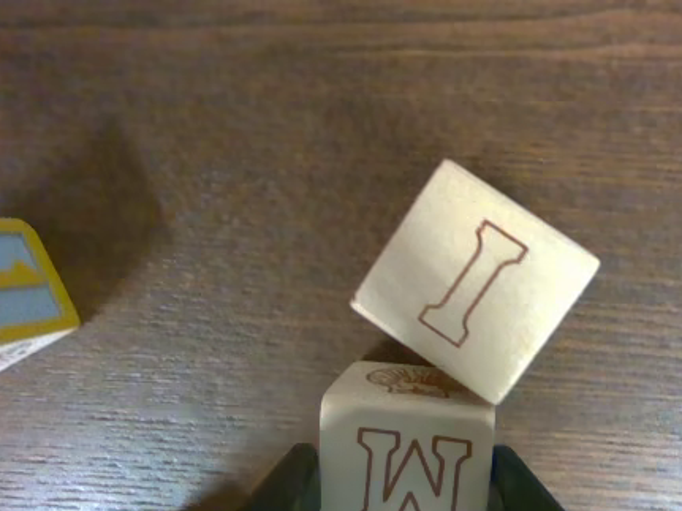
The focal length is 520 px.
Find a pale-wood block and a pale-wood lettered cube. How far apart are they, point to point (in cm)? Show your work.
Pale-wood block: pixel (478, 277), depth ≈ 8.5 cm
Pale-wood lettered cube: pixel (405, 421), depth ≈ 8.8 cm
Gap in the image plane ≈ 2.7 cm
Depth gap = 8.8 - 8.5 = 0.3 cm
Total distance = √(gap in the image plane² + depth gap²) = √(2.7² + 0.3²) = 2.7 cm
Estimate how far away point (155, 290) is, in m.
0.125
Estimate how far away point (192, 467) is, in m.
0.127
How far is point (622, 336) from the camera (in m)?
0.112
